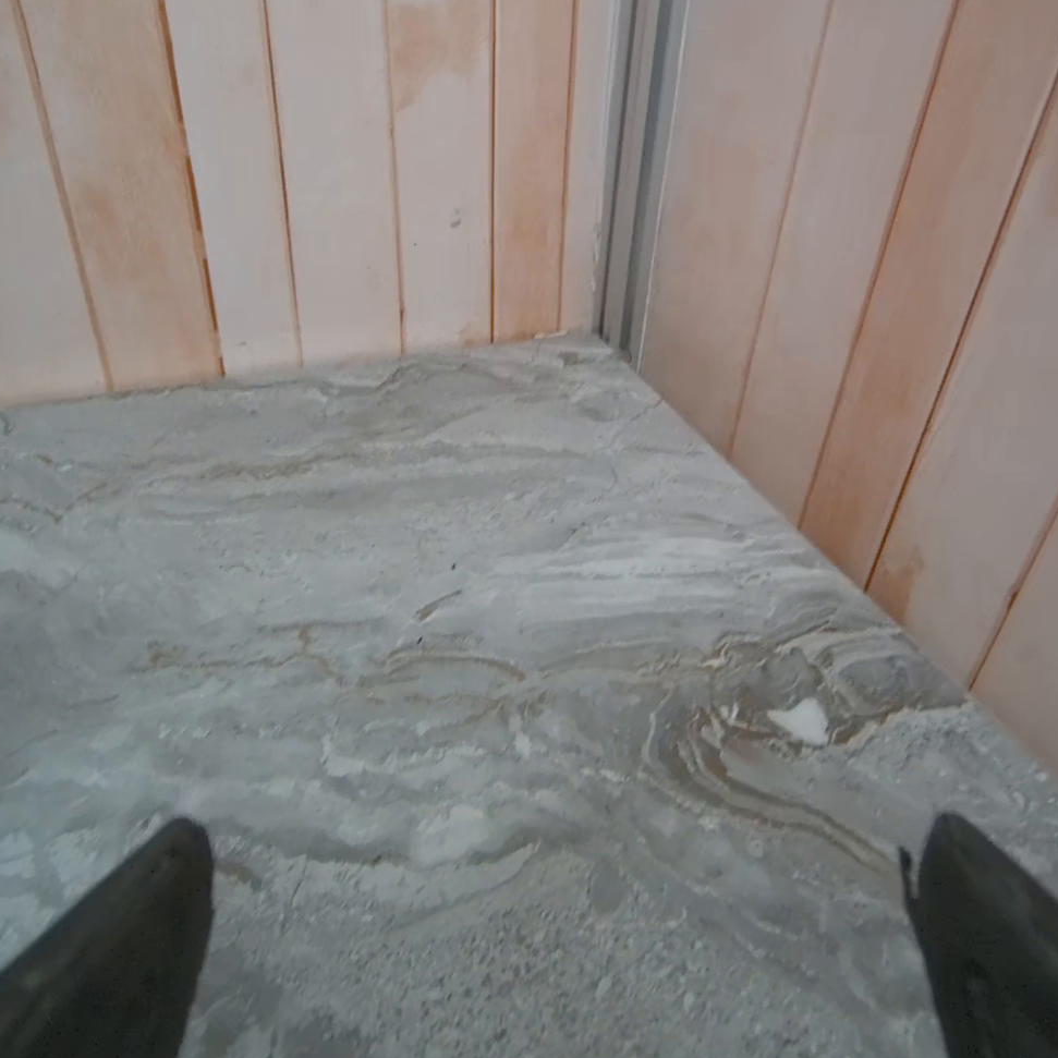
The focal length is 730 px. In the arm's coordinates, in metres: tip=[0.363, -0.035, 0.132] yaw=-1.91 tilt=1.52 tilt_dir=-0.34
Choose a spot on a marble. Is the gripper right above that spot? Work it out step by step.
Marble: at (417, 618)
Spot straight below the gripper: below the picture
Error right in the picture ≈ -0.052 m
Error up in the picture ≈ 0.164 m
Picture right, in the arm's axes = (cos(yaw), sin(yaw)) = (cos(-1.91), sin(-1.91)) = (-0.333, -0.943)
Picture up, in the arm's axes = (-sin(yaw), cos(yaw)) = (0.943, -0.333)
Move = error right × picture right + error up × picture up = -0.052 × (-0.333, -0.943) + 0.164 × (0.943, -0.333) = (0.172, -0.006) m
Target = tip + move = (0.363, -0.035) + (0.172, -0.006) = (0.535, -0.041) m
Distance to move = √(0.172² + (-0.006)²) = 0.172 m
Lined up (within 0.02 m)? 0.172 ≥ 0.02, so no
